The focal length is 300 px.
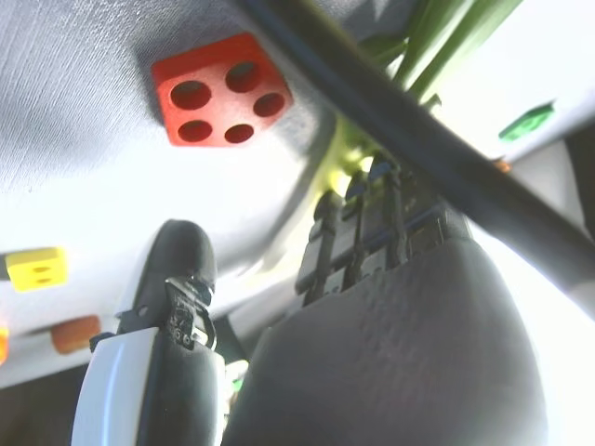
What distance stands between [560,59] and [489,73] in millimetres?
66

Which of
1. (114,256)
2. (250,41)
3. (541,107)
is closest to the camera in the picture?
(250,41)

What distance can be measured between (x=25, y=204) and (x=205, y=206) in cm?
8.8

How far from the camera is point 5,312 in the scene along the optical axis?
222mm

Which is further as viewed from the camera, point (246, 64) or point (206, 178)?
point (206, 178)

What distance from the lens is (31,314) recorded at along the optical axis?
9.74 inches

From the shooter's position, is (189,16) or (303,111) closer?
(189,16)

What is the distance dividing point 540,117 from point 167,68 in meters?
0.32

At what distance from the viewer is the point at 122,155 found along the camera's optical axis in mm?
123

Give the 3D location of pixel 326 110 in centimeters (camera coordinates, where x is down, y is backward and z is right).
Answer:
(-6.1, -15.1, 0.6)

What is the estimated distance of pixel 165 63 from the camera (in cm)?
9.2

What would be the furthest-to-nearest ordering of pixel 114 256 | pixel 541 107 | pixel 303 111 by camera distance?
1. pixel 541 107
2. pixel 114 256
3. pixel 303 111

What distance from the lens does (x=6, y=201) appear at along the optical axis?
0.12 m

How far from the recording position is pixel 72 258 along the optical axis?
0.615 ft

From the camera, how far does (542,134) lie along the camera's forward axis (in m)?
0.38

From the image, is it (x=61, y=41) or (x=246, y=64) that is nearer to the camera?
(x=61, y=41)

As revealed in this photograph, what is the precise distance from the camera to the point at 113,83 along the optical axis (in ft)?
0.31

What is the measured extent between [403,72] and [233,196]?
12.4 centimetres

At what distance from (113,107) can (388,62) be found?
0.10 metres

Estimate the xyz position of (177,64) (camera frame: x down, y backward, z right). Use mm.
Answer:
(-51, -92, -42)

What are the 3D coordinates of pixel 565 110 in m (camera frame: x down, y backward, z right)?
(-0.131, -0.318, 0.270)

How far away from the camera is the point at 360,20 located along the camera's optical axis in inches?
4.26

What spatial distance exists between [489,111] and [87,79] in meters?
0.26
